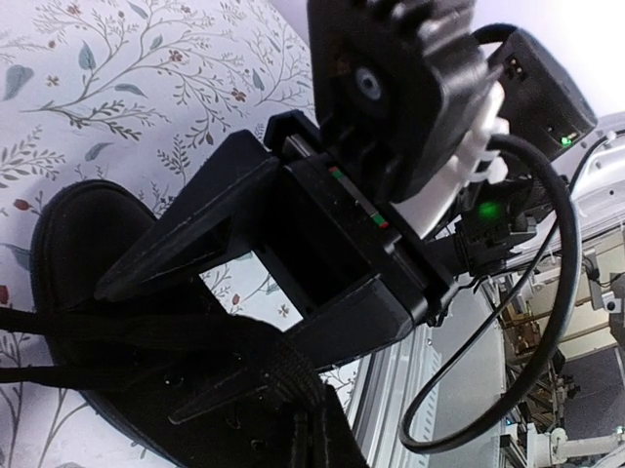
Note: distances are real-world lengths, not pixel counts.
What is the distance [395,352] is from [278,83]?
34.3 centimetres

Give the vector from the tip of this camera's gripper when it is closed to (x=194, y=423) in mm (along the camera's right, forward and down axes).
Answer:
(-51, 31, 34)

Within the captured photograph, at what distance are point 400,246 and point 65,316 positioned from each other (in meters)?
0.137

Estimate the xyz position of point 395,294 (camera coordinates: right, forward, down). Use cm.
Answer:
(2.6, 9.9, 2.0)

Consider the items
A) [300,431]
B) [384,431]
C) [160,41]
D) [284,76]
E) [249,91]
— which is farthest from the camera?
[284,76]

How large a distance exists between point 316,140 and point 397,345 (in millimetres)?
300

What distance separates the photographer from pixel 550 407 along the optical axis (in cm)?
237.8

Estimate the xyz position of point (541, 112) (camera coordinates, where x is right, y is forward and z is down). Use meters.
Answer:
(0.097, 0.111, -0.049)

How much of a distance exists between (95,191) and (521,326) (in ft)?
15.899

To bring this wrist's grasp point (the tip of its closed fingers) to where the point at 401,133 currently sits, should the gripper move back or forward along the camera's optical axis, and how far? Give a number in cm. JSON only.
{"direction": "back", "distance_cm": 2.3}

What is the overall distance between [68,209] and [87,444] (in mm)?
115

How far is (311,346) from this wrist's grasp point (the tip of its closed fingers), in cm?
1.6

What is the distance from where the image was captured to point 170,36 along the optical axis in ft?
0.861

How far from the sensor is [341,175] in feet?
0.393

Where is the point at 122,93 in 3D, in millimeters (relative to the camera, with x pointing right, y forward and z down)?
(-138, 205, -101)

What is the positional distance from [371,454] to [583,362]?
3.623 metres

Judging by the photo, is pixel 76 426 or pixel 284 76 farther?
pixel 284 76

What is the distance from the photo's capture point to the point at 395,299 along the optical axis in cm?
9.8

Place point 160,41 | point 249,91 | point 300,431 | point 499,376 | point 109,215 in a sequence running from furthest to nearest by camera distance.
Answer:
point 499,376, point 249,91, point 160,41, point 109,215, point 300,431

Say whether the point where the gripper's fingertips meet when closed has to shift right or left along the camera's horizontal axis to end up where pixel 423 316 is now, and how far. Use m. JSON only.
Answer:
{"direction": "right", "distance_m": 0.039}

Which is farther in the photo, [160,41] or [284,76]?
[284,76]

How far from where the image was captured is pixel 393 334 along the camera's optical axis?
96 millimetres

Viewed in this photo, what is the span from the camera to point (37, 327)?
0.345 ft

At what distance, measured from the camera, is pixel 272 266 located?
15.3 centimetres

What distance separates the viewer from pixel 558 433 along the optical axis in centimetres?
66.7

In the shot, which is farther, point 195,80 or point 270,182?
point 195,80

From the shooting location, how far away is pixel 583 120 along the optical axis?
0.339ft
